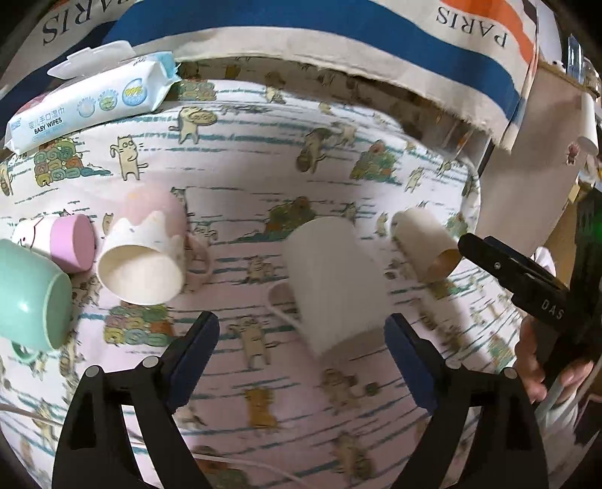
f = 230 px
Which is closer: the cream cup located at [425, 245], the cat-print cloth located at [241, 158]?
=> cat-print cloth
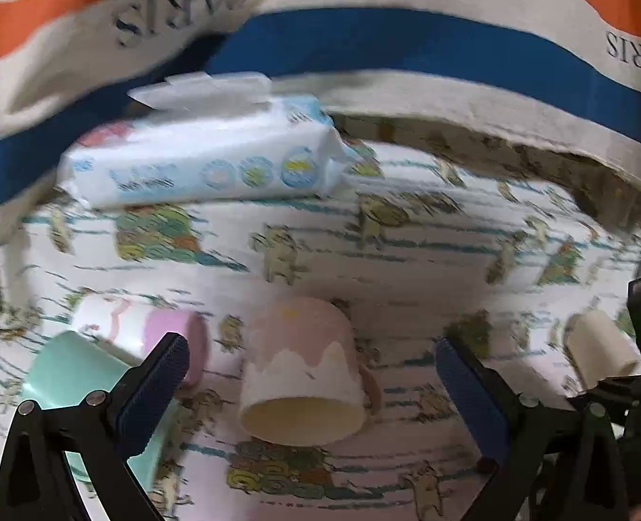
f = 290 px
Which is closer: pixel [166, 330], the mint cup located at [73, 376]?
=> mint cup located at [73, 376]
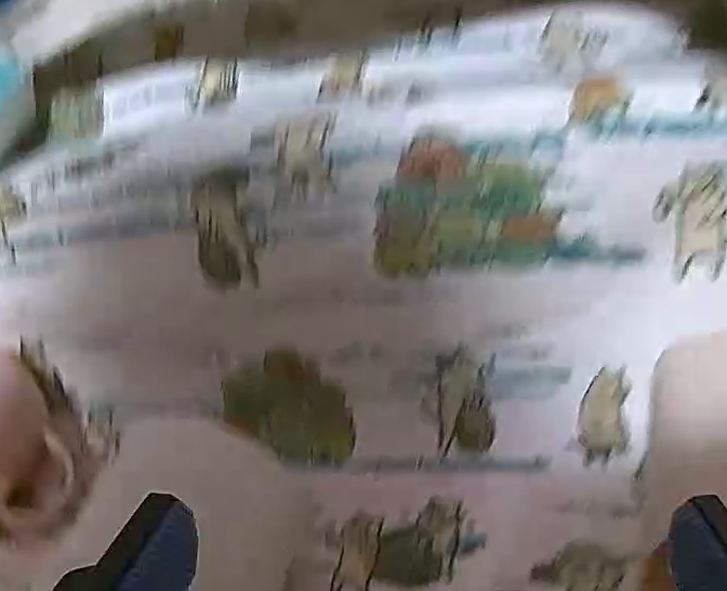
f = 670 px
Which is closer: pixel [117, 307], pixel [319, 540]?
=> pixel [319, 540]
